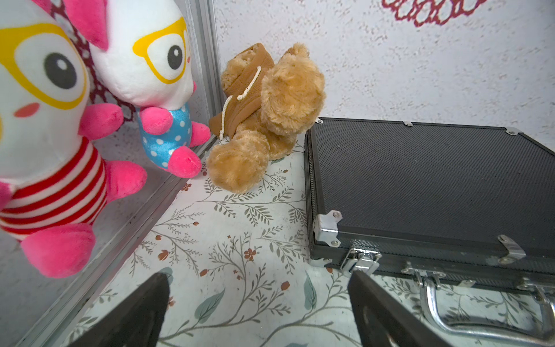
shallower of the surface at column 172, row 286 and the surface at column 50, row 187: surface at column 50, row 187
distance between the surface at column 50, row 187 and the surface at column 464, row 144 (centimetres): 43
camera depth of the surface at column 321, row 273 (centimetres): 20
